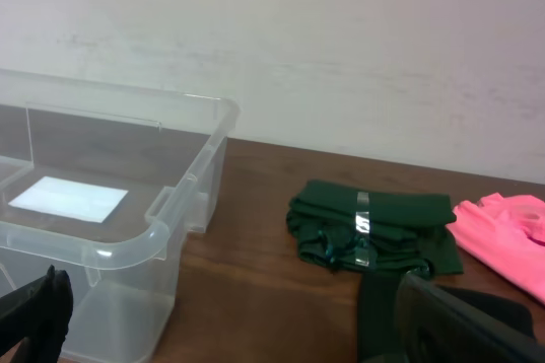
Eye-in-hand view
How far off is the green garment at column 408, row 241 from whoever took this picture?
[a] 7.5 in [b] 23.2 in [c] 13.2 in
c
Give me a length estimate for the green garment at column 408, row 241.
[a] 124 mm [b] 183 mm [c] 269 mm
b
